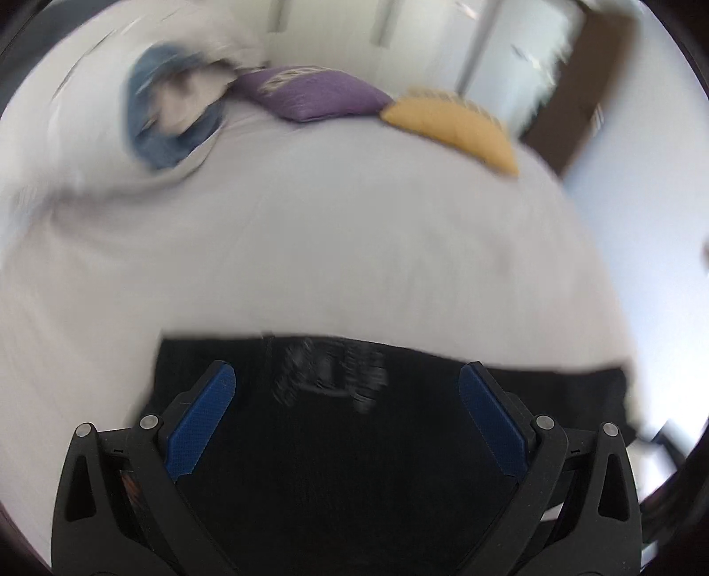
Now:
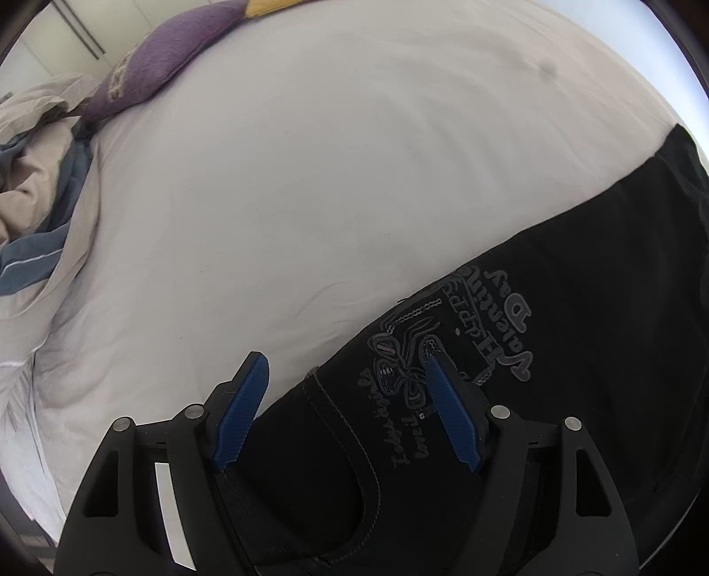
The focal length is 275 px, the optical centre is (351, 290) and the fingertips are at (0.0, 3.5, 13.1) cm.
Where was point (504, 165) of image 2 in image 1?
[430, 316]
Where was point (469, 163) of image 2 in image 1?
[411, 304]
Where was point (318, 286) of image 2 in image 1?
[296, 308]
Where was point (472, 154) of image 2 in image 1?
[417, 301]
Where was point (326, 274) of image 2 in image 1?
[303, 305]
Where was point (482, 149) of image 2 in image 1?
[425, 302]
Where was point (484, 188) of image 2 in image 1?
[408, 319]
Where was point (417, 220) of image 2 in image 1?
[362, 311]
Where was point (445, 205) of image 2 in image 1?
[381, 314]
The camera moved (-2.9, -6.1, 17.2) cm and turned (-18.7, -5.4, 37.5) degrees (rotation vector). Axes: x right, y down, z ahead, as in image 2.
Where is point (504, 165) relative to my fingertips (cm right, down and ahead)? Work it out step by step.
In image 1: (430, 316)
Lens distortion: too large to triangulate
Depth by eye ~ 21.9 cm
Right of the camera ~ 15.0 cm
Down from the camera ~ -12.2 cm
From the fingertips = (right, down, depth) - fingertips = (15.0, -12.2, 21.9) - (0.0, 3.5, 13.1) = (15.0, -15.7, 8.8) cm
If I closed now, would that point be between the fingertips? no
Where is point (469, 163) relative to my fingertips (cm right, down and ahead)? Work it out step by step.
In image 1: (411, 304)
Lens distortion: too large to triangulate
Depth by eye ~ 22.9 cm
Right of the camera ~ 11.5 cm
Down from the camera ~ -12.4 cm
From the fingertips = (right, down, depth) - fingertips = (11.5, -12.4, 22.9) - (0.0, 3.5, 13.1) = (11.5, -15.9, 9.8) cm
If I closed now, would that point be between the fingertips? no
